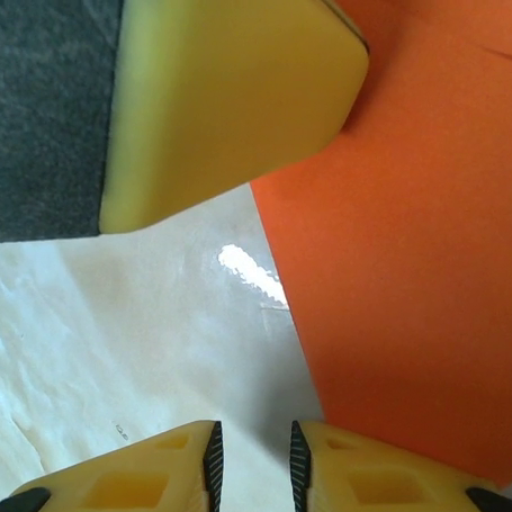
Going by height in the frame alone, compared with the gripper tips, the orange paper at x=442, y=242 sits higher.
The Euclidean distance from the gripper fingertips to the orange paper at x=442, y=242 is 2.2 in.
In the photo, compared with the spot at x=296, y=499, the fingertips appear higher.
